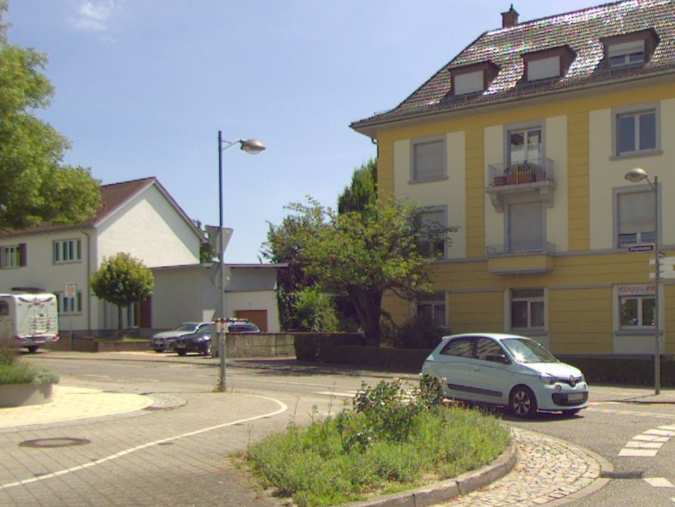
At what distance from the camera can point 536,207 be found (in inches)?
1211

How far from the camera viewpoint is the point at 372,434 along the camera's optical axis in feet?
26.6

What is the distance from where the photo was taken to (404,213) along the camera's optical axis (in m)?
34.3

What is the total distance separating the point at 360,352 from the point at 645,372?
10477 mm

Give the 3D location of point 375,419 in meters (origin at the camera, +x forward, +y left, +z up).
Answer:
(8.78, -0.45, -1.88)

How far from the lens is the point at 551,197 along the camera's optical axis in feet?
99.0

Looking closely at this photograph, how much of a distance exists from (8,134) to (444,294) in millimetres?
17453

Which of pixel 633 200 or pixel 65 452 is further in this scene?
pixel 633 200

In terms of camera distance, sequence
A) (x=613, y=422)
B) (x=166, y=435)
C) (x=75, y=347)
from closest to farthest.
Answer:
(x=166, y=435), (x=613, y=422), (x=75, y=347)

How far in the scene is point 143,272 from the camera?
40634mm

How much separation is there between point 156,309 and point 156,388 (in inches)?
1142

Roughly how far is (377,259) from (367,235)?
1.51 meters

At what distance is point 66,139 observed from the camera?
2760cm

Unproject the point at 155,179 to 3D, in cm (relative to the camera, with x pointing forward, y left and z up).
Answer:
(5038, 1138, 441)

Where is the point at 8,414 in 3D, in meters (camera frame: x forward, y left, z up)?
(11.37, 4.71, -2.25)

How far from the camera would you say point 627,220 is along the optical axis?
28.5 metres

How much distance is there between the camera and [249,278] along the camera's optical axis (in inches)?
1808

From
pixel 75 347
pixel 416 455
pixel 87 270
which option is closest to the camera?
pixel 416 455

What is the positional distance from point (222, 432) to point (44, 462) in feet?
8.07

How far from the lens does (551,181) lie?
30.2 metres

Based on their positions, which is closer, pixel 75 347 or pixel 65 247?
pixel 75 347

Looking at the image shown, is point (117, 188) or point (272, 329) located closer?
point (272, 329)

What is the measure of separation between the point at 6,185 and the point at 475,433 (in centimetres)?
1969
